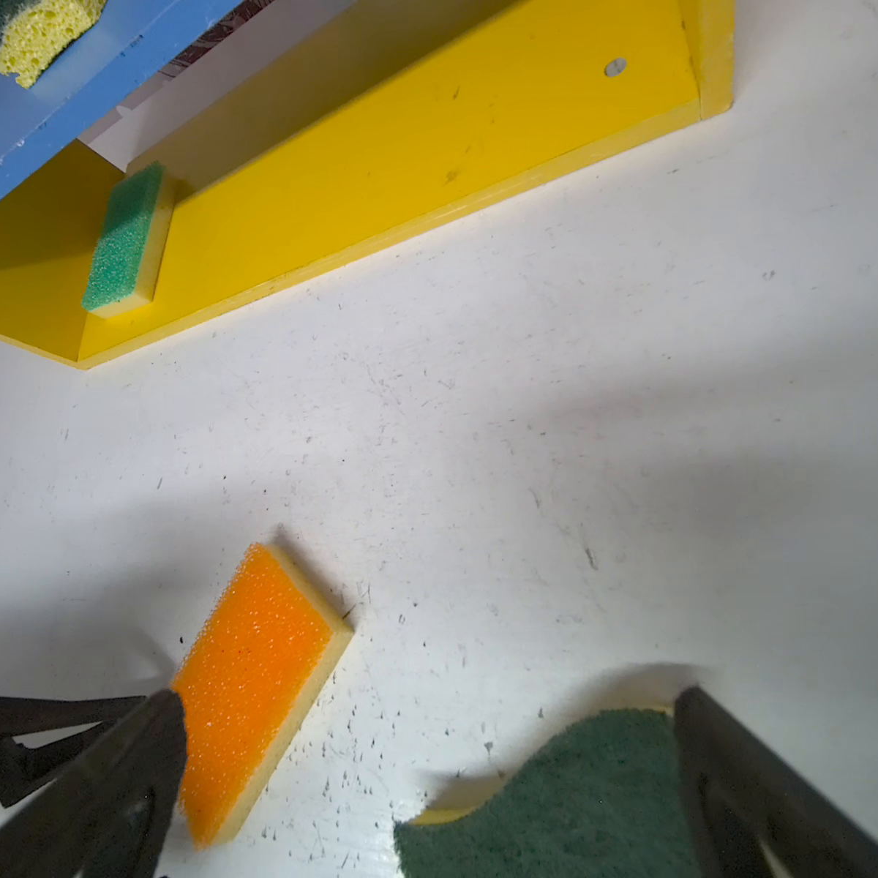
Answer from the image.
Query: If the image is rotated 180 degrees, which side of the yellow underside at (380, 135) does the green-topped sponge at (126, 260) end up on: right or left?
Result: right
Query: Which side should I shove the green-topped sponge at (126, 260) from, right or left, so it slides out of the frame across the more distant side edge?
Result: left
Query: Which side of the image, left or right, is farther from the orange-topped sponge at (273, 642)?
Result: right
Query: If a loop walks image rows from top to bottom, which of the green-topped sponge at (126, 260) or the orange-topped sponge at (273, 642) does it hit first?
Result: the green-topped sponge
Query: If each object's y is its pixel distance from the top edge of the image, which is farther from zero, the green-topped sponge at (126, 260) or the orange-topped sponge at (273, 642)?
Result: the orange-topped sponge
